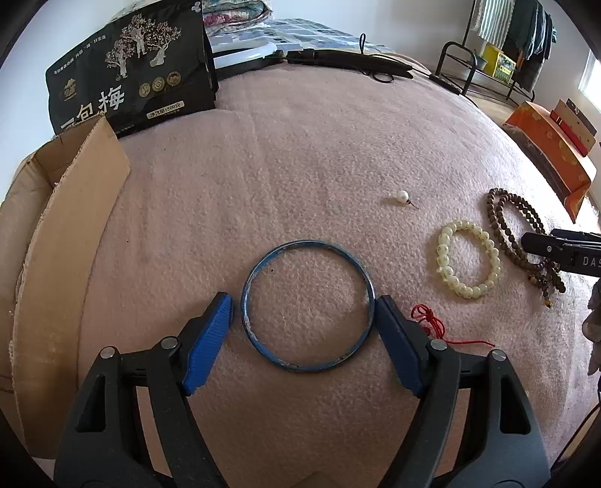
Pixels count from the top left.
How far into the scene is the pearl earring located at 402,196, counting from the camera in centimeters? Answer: about 14.8 cm
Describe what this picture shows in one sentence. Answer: A gripper with blue-padded jaws is around a blue ring on a fuzzy pink cover, with beaded jewelry, a red cord, an open box and a black package nearby.
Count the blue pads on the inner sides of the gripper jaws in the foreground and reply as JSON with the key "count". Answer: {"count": 2}
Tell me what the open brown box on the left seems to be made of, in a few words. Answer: Cardboard
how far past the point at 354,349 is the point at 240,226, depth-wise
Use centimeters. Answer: about 3.6 cm
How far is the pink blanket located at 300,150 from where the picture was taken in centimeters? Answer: about 17.5 cm
